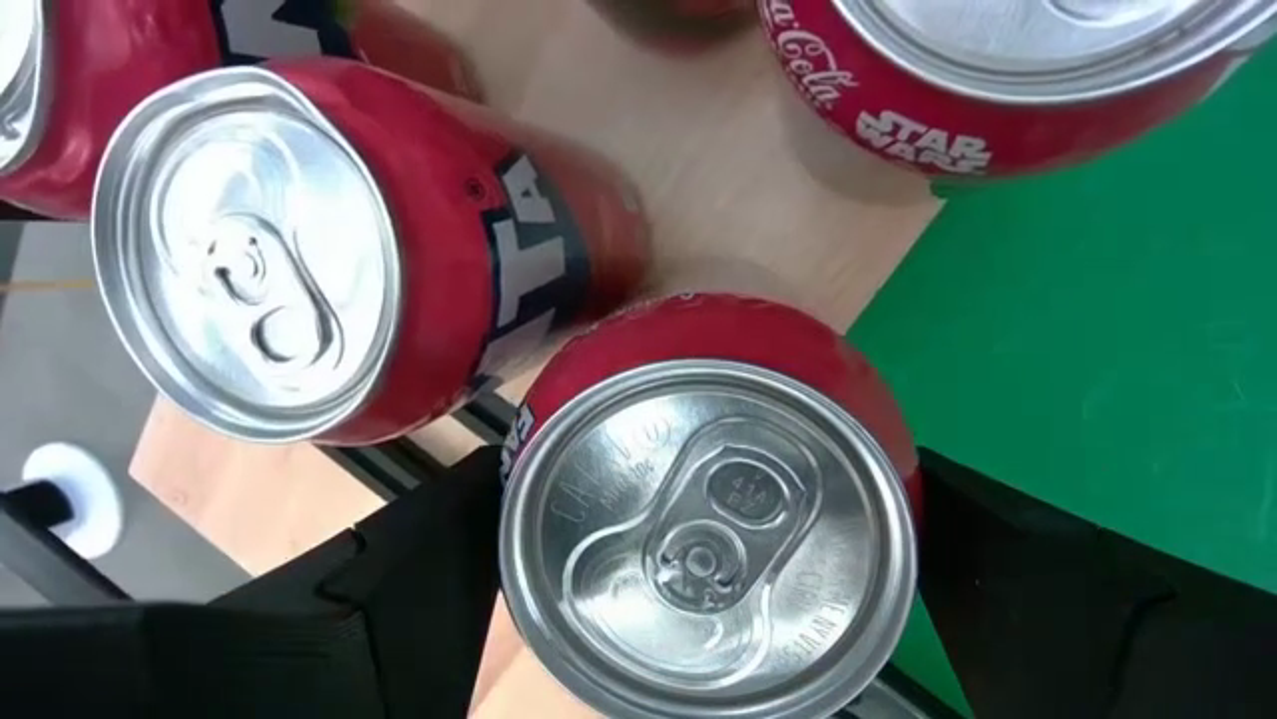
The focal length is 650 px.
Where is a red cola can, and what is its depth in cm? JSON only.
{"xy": [356, 238], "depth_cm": 8.9}
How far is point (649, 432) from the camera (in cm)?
8.5
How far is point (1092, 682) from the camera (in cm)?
6.5
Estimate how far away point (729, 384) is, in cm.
8.2
